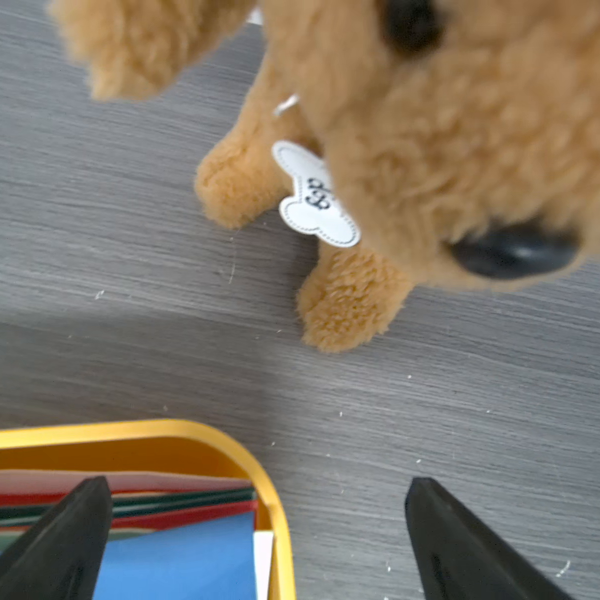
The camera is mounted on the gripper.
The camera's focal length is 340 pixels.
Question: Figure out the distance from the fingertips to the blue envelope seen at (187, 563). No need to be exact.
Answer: about 5 cm

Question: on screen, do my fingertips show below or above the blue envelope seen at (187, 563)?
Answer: above

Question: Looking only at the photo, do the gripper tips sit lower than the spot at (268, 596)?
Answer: no

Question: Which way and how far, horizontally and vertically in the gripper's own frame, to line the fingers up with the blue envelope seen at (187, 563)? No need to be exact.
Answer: 3 cm to the left and 4 cm down

